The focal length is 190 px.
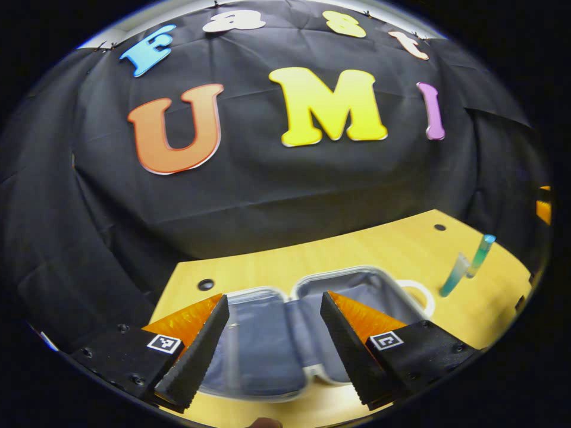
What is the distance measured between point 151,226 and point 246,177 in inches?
13.67

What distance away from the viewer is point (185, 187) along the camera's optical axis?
466mm

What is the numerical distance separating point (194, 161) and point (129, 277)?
0.51 meters

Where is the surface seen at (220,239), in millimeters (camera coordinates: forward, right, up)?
(537, -195, -86)

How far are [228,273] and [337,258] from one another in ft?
1.01

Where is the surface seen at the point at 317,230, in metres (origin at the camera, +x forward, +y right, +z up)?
(0.585, 0.101, -0.060)

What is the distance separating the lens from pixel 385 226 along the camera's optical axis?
0.62 m

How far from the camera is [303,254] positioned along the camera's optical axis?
54.3 centimetres

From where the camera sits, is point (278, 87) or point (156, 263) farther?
point (156, 263)

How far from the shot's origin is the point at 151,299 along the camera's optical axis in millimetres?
513

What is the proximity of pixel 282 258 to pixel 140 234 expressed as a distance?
472 millimetres

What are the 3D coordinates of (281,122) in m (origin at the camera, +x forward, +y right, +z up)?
(0.451, -0.009, 0.278)

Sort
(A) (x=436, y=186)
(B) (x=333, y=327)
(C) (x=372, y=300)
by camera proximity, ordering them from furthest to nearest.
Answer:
(A) (x=436, y=186), (C) (x=372, y=300), (B) (x=333, y=327)

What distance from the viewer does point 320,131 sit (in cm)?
47.3

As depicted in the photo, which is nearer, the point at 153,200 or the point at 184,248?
the point at 153,200

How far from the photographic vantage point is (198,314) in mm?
97

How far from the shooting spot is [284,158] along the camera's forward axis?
19.18 inches

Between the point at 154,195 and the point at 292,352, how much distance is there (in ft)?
1.80

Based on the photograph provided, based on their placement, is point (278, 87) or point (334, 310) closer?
point (334, 310)

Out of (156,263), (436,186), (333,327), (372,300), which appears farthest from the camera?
(436,186)

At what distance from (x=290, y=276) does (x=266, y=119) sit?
0.47 m

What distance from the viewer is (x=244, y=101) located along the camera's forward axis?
0.42 meters

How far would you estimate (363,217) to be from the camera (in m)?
0.60
